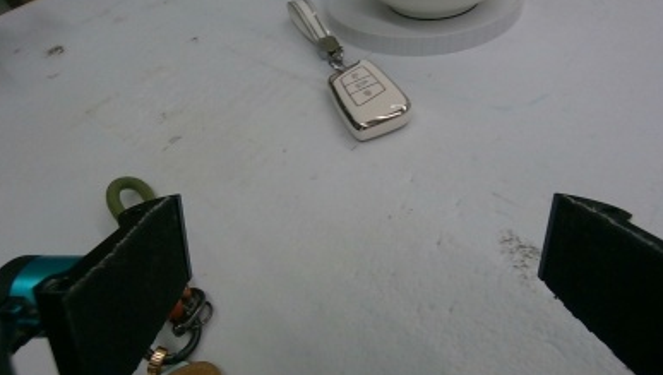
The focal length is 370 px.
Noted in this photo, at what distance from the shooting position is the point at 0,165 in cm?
26.6

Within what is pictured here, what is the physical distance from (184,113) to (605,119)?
0.277 m

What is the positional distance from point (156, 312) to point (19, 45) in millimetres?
481

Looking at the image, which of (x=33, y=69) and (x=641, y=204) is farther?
(x=33, y=69)

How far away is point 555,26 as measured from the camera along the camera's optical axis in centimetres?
28.8

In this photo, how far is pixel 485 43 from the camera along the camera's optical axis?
0.936 ft

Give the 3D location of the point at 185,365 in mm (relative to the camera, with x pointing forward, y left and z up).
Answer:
(155, 62, -76)

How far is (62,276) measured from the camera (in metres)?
0.060

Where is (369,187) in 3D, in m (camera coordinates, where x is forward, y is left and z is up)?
(0.209, -0.021, 0.000)

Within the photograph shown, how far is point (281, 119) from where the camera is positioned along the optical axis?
0.258 meters

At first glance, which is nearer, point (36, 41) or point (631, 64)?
point (631, 64)

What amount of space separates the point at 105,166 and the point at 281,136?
123mm

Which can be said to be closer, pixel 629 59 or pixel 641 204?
pixel 641 204

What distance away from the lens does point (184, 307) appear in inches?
6.55

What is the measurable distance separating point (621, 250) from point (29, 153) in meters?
0.345

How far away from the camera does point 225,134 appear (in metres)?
0.255

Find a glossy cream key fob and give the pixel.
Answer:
[369, 96]

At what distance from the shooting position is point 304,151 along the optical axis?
0.234m
